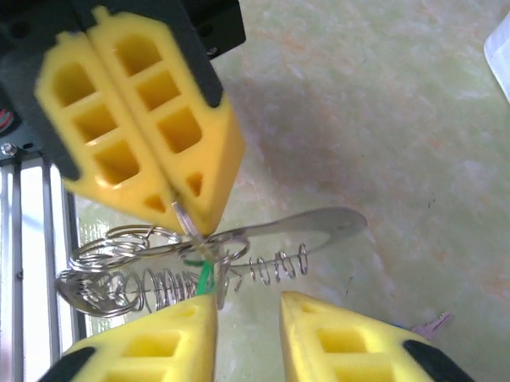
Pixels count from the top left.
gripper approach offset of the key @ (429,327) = 12.7 cm
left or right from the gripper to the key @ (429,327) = right
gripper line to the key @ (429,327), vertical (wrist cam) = 15.4 cm down
